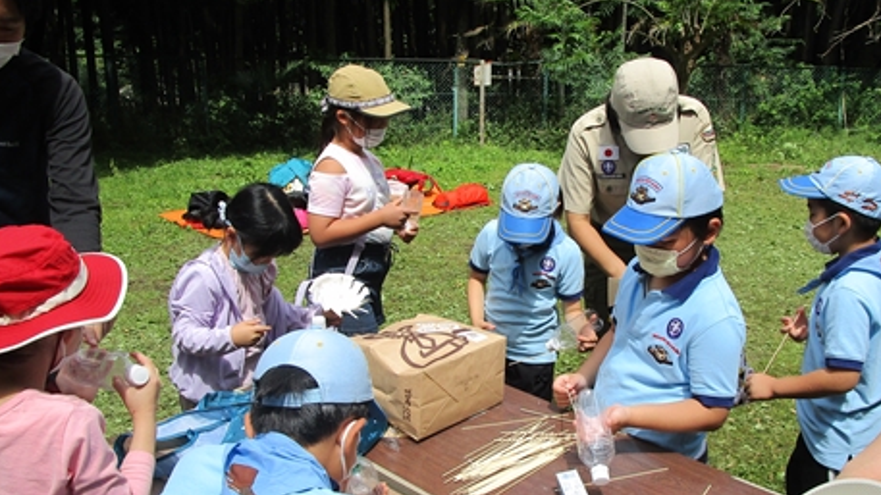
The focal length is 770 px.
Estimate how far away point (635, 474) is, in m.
2.441
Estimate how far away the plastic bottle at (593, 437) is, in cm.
245.1
